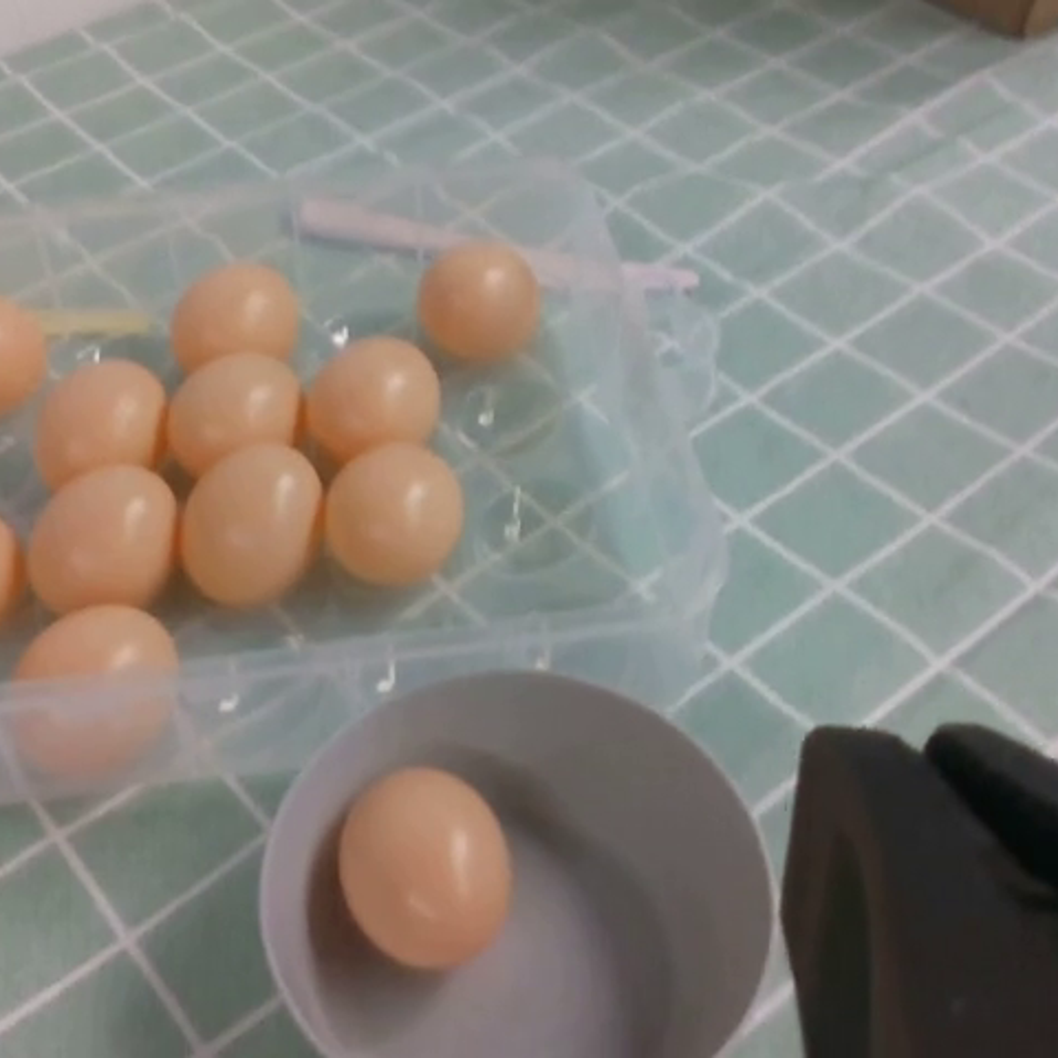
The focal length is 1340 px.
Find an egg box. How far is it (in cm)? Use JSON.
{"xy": [587, 563], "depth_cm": 43.7}
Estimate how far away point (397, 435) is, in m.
0.43
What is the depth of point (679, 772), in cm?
33.9
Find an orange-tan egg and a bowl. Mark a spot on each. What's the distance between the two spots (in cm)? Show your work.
Orange-tan egg: at (479, 296), depth ~ 47.0 cm
Bowl: at (631, 948), depth ~ 34.1 cm
Difference in the image plane ~ 19.2 cm
Depth difference = 47.0 - 34.1 = 12.9 cm
Total distance = sqrt(difference in the image plane**2 + depth difference**2) = sqrt(19.2**2 + 12.9**2) = 23.1 cm
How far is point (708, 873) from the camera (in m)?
0.33
